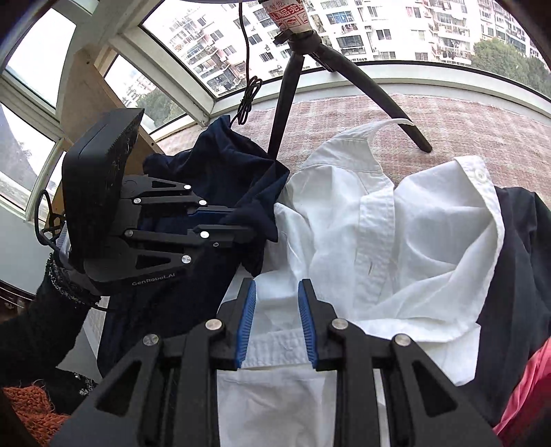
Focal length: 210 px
Which object has the greater depth, pixel column 180, row 97 or pixel column 335, row 92? Reply in plain English.
Answer: Pixel column 180, row 97 is more distant.
I want to know how far pixel column 424, row 368 is from the camera. Report lengths in millimetres. A rough figure will do. Reply in plain English.
Answer: I'd estimate 49 millimetres.
Give the depth of pixel column 389, row 155 relative to the camera. Report lengths in millimetres. A rough figure will do. Reply in plain English.
Answer: Roughly 215 millimetres from the viewpoint.
